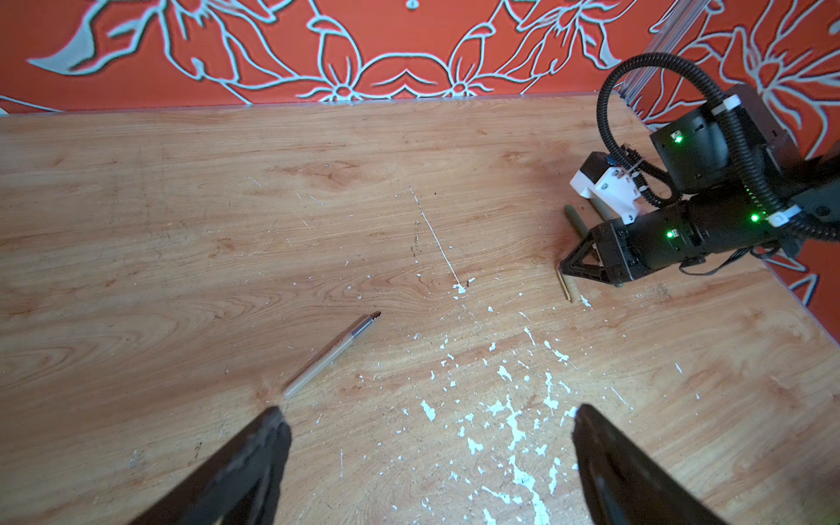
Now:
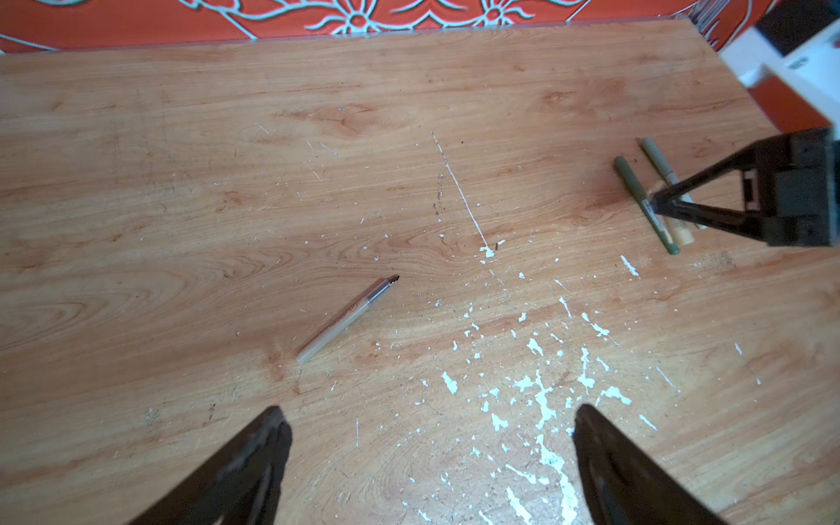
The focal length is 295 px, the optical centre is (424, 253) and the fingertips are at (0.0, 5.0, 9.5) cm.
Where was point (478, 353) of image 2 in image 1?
[454, 381]
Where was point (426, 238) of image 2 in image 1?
[404, 278]
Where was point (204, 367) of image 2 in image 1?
[192, 405]
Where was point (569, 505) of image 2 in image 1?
[541, 522]
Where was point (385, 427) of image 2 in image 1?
[368, 456]
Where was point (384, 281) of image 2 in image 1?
[367, 318]
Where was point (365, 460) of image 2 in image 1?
[349, 490]
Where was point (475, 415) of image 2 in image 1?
[453, 440]
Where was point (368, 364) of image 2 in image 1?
[351, 396]
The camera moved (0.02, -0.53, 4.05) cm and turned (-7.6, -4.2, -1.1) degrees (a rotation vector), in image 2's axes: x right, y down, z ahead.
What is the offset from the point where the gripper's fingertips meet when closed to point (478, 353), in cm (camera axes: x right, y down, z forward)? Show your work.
Match in image 1: (454, 381)
Lens distortion: small, but non-square pixels can throw off triangulation
Depth ≈ 29.8 cm
Right of the camera ≈ 5.5 cm
Down from the camera ≈ 9.5 cm
Offset = (right, down, depth) - fingertips = (5.5, 9.5, 29.8) - (0.0, 5.0, 9.5) = (5.5, 4.5, 20.3) cm
Is that point where the fingertips would close? no
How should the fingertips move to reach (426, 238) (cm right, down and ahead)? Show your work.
Match in image 1: (404, 278)
Lens distortion: small
Corrected for the turn = (404, 278) rotated by (7.6, 4.2, 1.1) degrees = (426, 239)
Disparity in y = 239 - 238 = 1 px, too small to triangulate
Depth ≈ 33.9 cm
Right of the camera = (x - centre x) * depth / focal length = (426 - 424) * 33.9 / 295 = 0.2 cm
Down from the camera = (y - centre y) * depth / focal length = (238 - 253) * 33.9 / 295 = -1.7 cm
Offset = (right, down, depth) - fingertips = (0.2, -1.7, 33.9) - (0.0, 5.0, 9.5) = (0.2, -6.7, 24.4) cm
Is that point where the fingertips would close? no
